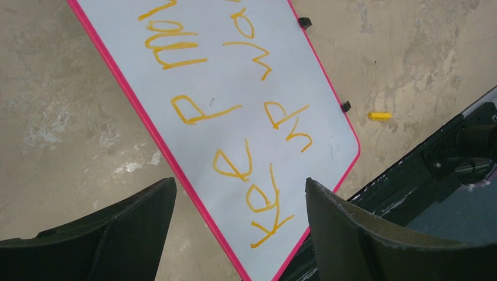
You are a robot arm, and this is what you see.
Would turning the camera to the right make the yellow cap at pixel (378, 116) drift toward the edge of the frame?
no
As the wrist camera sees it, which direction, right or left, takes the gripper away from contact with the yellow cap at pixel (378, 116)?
left
